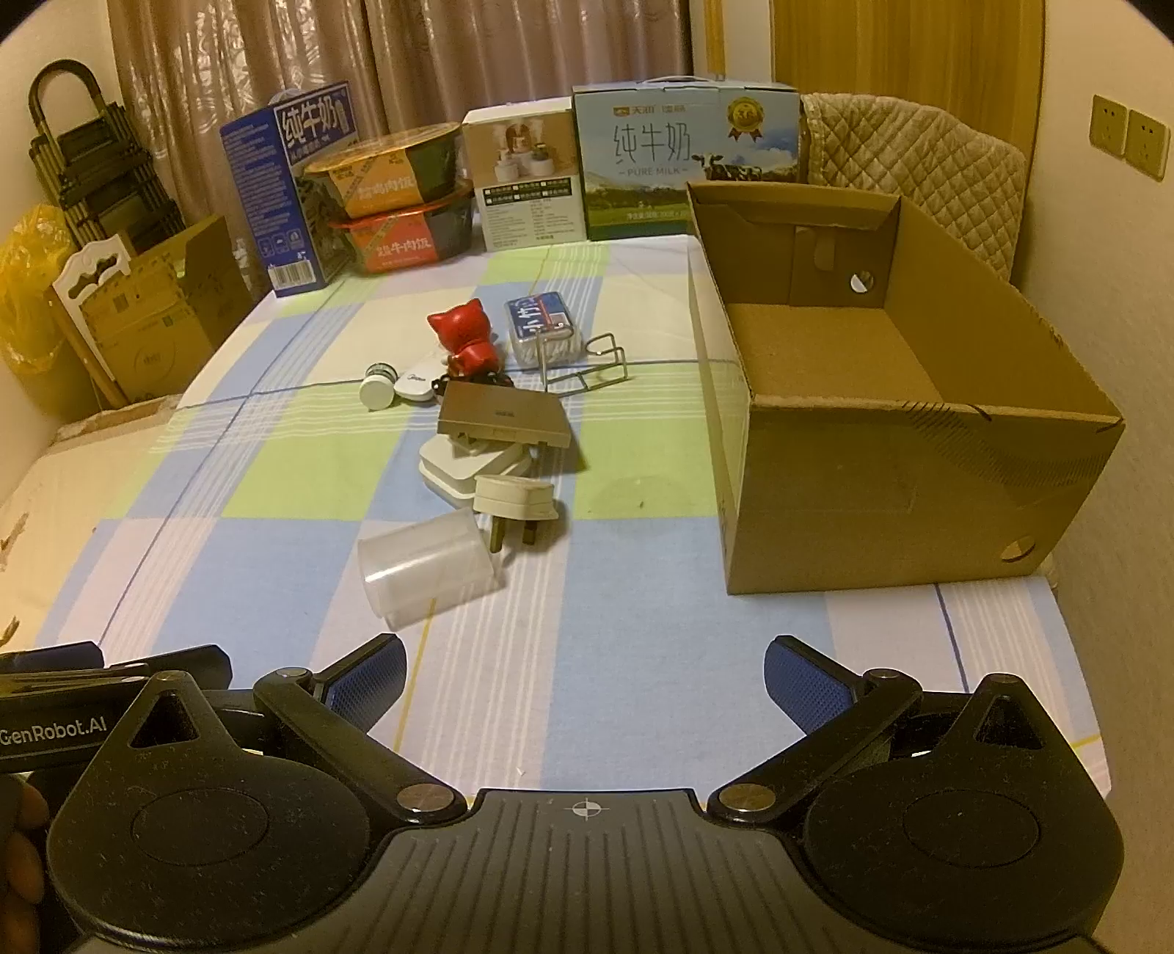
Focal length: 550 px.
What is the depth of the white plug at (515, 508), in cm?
31.7
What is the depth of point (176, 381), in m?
1.067
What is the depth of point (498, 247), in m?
0.628
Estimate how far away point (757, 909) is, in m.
0.040
